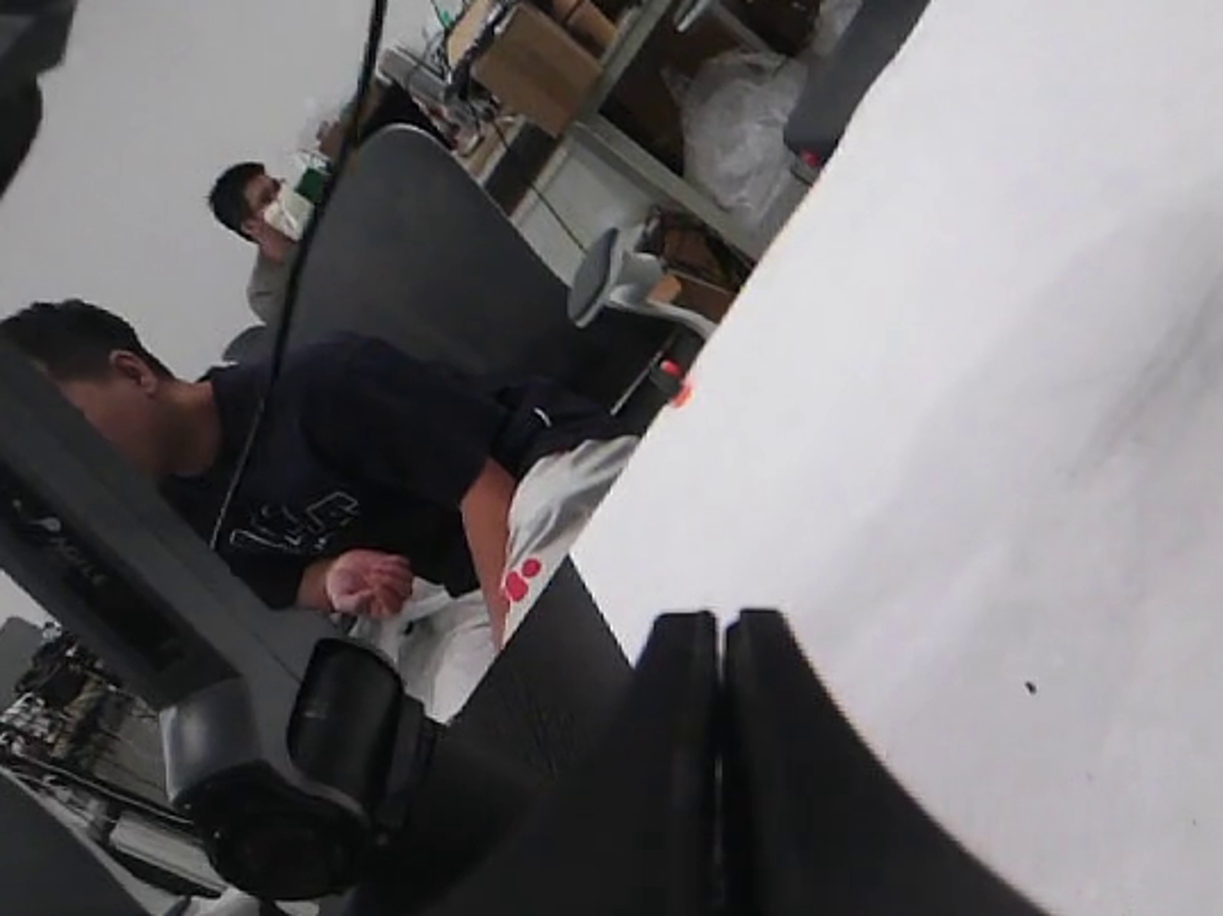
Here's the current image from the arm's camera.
**Question:** how big is the sleeve at (392, 420) lengthwise
Measure in m.
**Answer:** 0.24 m

**Question:** Before I pick it up, is the sleeve at (392, 420) wider than 0.3 m? Answer yes or no.
**Answer:** no

